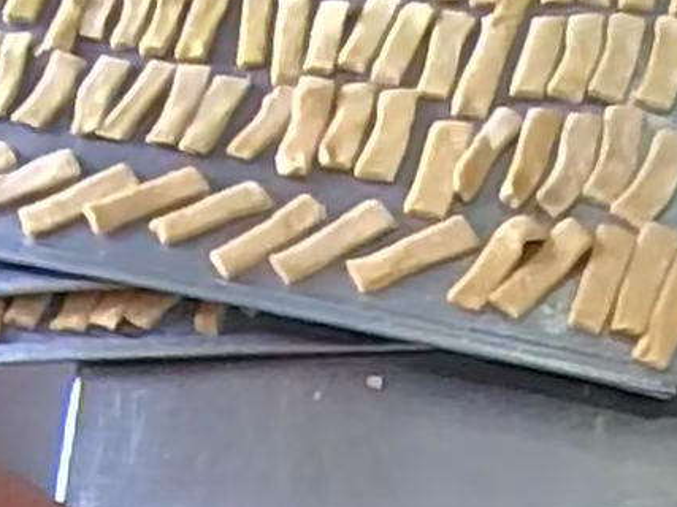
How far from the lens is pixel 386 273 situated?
52.5 centimetres

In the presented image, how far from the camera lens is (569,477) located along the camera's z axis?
478 millimetres

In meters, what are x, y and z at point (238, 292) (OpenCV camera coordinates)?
(-0.045, 0.017, 0.524)

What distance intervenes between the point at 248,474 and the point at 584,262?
0.172 meters

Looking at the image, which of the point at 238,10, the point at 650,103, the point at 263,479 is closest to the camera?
the point at 263,479

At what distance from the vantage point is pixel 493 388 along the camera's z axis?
1.690 ft

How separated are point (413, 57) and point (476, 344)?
0.566ft

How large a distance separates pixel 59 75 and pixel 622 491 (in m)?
0.359

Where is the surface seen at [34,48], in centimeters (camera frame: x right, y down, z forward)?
(-16.6, -11.2, 63.5)

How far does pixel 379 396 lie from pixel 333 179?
0.109 metres

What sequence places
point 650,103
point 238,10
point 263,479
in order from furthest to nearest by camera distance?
point 238,10, point 650,103, point 263,479

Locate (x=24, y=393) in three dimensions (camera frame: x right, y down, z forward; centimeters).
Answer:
(-14.4, 6.4, 53.9)

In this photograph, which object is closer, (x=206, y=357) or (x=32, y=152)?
(x=206, y=357)

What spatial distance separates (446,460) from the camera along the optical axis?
0.495m

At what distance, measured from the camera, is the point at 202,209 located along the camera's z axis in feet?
1.807

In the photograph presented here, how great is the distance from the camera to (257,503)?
489mm

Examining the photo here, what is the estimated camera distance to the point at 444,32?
1.985 ft

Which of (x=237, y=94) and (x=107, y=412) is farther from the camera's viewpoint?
(x=237, y=94)

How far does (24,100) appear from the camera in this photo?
0.614m

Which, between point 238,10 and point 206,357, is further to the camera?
point 238,10

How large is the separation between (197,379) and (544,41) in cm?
24.5

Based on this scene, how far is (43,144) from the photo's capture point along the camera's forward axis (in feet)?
1.938

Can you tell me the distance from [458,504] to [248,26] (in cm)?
29.0
